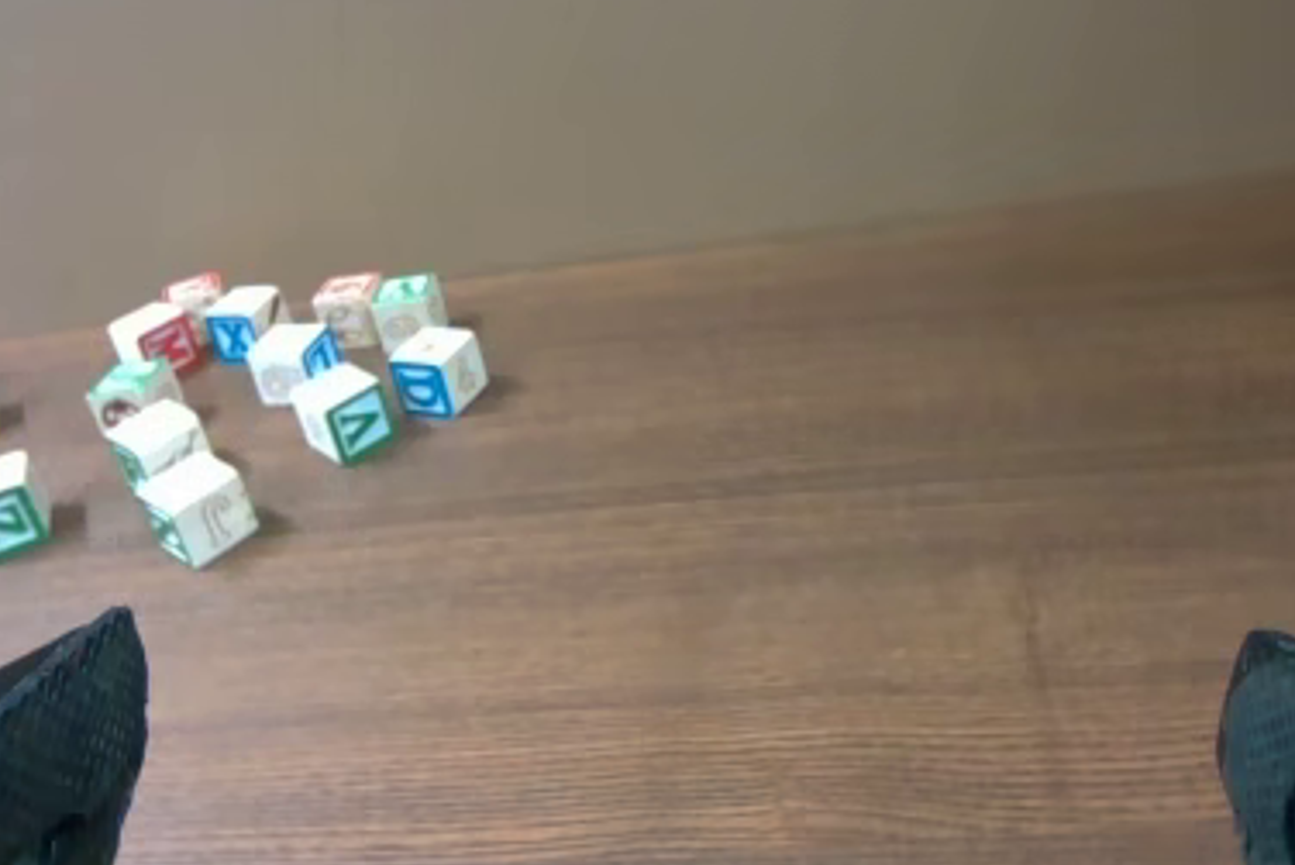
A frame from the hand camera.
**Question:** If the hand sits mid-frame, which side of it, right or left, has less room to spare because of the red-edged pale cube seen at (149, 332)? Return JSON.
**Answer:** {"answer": "left"}

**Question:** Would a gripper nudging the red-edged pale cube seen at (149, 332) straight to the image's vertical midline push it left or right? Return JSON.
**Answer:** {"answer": "right"}

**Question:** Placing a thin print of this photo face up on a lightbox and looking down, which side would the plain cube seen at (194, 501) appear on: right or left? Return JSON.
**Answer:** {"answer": "left"}

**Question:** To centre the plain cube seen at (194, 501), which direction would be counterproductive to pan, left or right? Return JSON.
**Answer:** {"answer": "right"}

